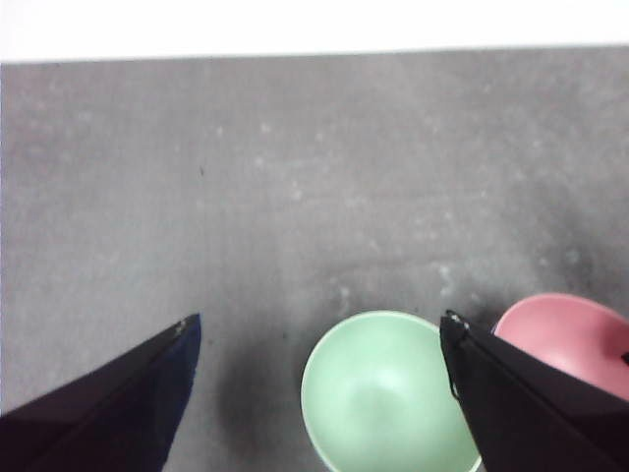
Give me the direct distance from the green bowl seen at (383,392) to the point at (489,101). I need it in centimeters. About 54.9cm.
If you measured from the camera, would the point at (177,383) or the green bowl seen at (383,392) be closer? The point at (177,383).
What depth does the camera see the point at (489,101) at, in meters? About 0.754m.
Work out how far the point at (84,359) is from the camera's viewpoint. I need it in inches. About 16.9in.
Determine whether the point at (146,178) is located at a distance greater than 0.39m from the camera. Yes.
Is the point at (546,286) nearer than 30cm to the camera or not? No.
